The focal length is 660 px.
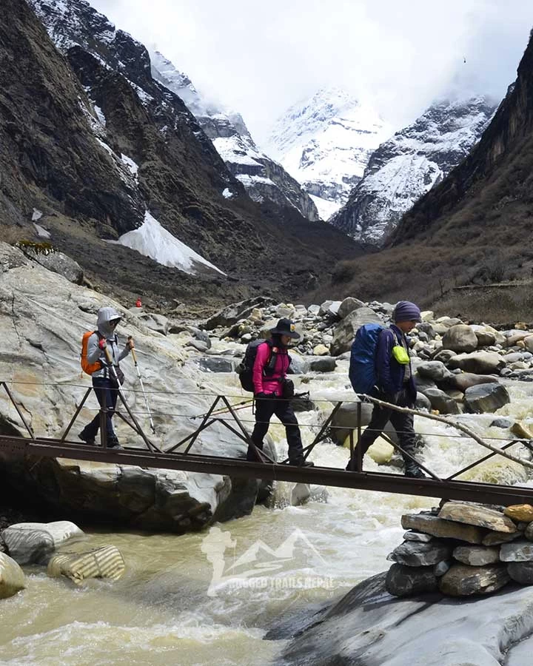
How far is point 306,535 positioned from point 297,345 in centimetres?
1557

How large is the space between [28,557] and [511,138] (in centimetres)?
6717

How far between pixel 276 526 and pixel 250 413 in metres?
2.62

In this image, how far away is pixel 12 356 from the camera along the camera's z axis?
1004 cm

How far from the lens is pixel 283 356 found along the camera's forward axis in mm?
7324

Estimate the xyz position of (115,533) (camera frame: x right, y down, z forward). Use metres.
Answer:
(-2.06, 2.72, 8.95)

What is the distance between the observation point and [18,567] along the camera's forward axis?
729 centimetres

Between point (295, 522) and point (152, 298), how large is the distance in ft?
198

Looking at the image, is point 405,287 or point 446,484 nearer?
point 446,484

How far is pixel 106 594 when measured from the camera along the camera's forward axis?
7223 millimetres

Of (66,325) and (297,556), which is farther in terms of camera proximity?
(66,325)

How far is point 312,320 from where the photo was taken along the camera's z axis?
103 ft

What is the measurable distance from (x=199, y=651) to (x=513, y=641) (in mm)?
3099

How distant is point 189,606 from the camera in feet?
23.1

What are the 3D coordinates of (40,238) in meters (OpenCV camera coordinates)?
(-22.64, -9.45, 65.88)

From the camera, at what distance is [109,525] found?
9.16 meters

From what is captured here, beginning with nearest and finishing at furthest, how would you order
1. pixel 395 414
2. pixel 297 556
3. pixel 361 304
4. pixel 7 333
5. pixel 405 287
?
1. pixel 395 414
2. pixel 297 556
3. pixel 7 333
4. pixel 361 304
5. pixel 405 287

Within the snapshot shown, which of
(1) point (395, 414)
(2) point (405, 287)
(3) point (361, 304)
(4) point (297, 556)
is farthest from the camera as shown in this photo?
(2) point (405, 287)

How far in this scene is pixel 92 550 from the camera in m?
7.98

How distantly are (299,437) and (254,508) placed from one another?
11.4ft

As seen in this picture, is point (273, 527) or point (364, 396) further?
point (273, 527)

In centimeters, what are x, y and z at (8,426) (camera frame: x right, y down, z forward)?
(-349, 127, 890)

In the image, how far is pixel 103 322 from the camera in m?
8.27
